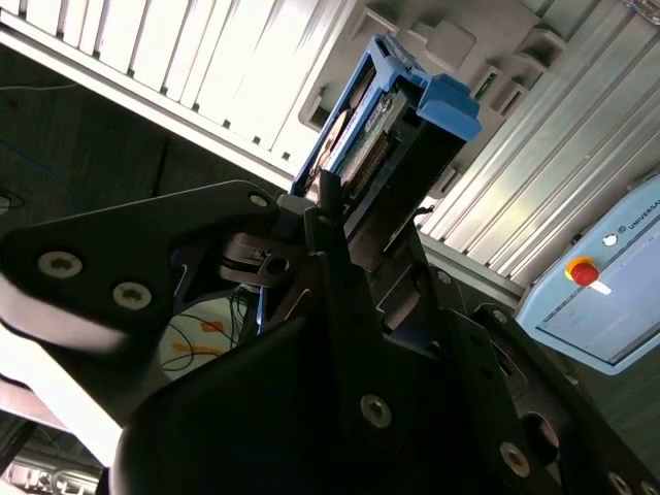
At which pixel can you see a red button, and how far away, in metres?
(585, 272), 0.504 metres

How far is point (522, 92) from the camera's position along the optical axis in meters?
0.42

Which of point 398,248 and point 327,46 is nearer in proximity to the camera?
point 398,248

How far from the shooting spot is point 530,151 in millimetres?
484

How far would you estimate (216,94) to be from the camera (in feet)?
1.54

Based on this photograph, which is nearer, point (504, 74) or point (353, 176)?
point (353, 176)

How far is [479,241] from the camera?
0.56 meters

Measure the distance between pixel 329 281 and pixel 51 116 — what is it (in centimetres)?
156.8

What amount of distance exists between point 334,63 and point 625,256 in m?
0.43

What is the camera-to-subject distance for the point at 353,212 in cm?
14.3

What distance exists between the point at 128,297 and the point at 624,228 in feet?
1.89

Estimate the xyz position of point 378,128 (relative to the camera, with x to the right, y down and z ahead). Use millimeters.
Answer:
(18, -43, 150)

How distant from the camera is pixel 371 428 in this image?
64mm

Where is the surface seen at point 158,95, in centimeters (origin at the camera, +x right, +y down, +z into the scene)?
(-19.9, -17.4, 47.2)

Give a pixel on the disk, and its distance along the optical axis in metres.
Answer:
[384,128], 0.144 metres

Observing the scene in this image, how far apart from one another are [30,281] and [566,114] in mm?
531

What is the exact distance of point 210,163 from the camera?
1.36 m

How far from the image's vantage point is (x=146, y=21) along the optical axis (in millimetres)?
432

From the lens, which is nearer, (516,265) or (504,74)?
(504,74)
